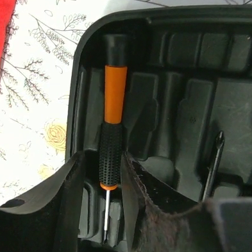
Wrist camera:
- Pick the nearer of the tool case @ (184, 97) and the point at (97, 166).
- The tool case @ (184, 97).
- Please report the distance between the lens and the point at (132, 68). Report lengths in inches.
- About 5.4 in.
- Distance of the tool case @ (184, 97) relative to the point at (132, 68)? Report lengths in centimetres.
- About 3.1 cm.
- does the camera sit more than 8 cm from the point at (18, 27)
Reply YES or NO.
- YES.
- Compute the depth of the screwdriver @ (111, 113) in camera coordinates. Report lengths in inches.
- About 5.5 in.
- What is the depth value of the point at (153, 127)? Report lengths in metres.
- About 0.144 m.
